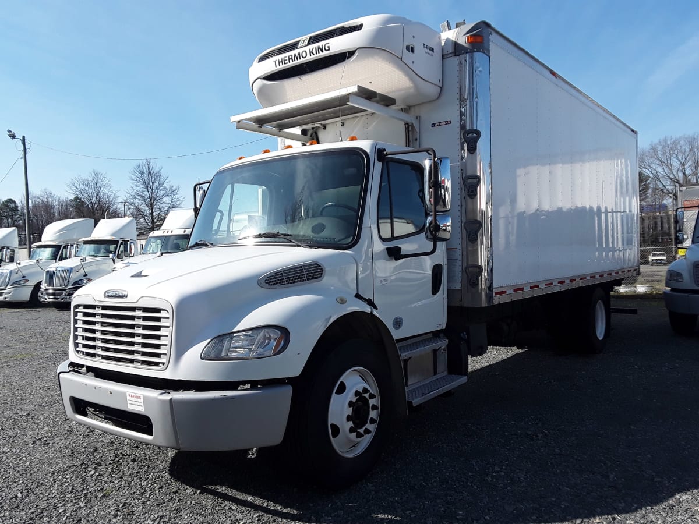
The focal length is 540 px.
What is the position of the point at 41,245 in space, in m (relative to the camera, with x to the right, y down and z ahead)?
(-11.51, -0.60, 20.06)

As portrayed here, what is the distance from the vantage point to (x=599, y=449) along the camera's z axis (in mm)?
4543

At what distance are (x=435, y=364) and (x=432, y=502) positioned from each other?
1.56m

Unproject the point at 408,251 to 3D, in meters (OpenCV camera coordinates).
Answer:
(0.50, -0.09, 4.54)

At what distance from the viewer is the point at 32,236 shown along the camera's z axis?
152 ft

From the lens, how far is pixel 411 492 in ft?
12.3

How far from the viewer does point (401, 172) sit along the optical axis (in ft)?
15.1

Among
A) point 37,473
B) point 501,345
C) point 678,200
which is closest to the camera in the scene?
point 37,473

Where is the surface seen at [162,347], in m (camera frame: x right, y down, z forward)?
(-1.15, 0.53, 3.29)

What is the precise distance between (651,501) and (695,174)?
6443cm

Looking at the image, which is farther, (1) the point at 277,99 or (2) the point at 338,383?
(1) the point at 277,99

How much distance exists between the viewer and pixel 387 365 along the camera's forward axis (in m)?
4.17

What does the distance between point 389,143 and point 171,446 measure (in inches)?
126

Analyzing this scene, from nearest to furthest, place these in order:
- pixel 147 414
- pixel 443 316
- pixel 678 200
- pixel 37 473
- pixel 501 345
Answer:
pixel 147 414 → pixel 37 473 → pixel 443 316 → pixel 501 345 → pixel 678 200

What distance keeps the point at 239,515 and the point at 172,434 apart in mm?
780

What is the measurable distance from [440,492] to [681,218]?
9.26 meters

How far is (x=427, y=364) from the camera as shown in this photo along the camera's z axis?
488 cm

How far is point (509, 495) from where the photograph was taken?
12.2 feet

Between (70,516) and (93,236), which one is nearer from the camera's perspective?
(70,516)

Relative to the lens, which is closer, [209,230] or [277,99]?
[209,230]

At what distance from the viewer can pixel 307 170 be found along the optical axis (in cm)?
441

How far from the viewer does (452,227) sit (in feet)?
17.1

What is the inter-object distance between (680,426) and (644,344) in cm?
453
